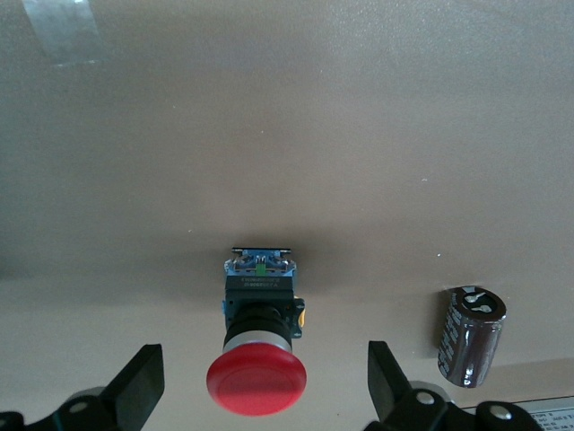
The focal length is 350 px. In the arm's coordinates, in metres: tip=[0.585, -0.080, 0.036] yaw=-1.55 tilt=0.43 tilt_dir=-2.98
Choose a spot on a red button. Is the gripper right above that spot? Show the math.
Red button: pixel (256, 383)
Spot straight below the gripper: (267, 350)
Gap right in the picture ≈ -0.004 m
Gap up in the picture ≈ 0.016 m, after correcting for the viewing angle (in raw pixels, the point is below the landing spot)
Picture right, in the arm's axes = (cos(yaw), sin(yaw)) = (cos(-1.55), sin(-1.55)) = (0.021, -1.000)
Picture up, in the arm's axes = (-sin(yaw), cos(yaw)) = (1.000, 0.021)
Move = gap right · picture right + gap up · picture up = -0.004 · (0.021, -1.000) + 0.016 · (1.000, 0.021) = (0.016, 0.004) m
Goal = tip + move = (0.585, -0.080) + (0.016, 0.004) = (0.601, -0.076) m
Length of the move = √(0.016² + 0.004²) = 0.016 m
Lined up (within 0.02 m)? 0.016 < 0.02, so yes
